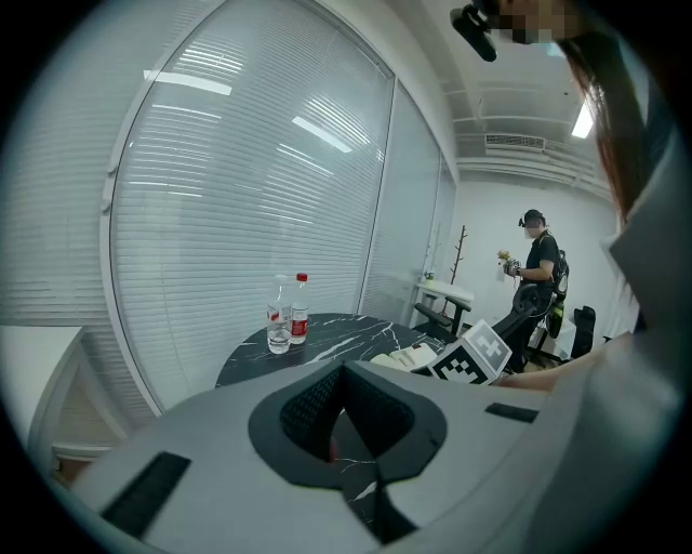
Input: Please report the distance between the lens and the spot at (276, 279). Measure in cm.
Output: around 40.3 cm
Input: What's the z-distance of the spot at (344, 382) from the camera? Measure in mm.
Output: around 96 mm
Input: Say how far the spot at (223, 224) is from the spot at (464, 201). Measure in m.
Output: around 3.225 m
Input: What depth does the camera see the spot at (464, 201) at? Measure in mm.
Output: around 2283 mm
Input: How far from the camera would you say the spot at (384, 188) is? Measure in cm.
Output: around 88.9 cm
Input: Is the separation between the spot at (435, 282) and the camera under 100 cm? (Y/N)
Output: N
